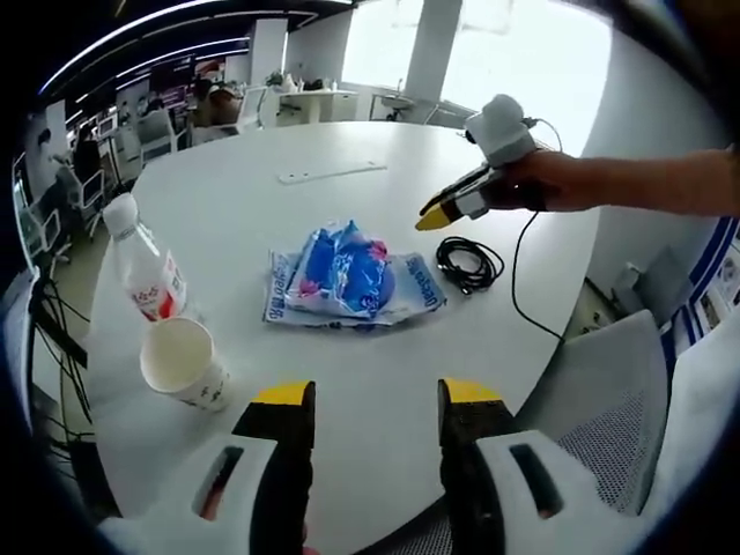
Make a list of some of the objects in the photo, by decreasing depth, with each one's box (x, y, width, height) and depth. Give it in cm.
gray mesh chair: [232, 86, 35, 47]; 173.5 cm
coiled black cable: [436, 236, 69, 59]; 34.4 cm
white blue plastic package: [262, 252, 184, 79]; 29.9 cm
blue plastic package: [286, 221, 107, 98]; 28.1 cm

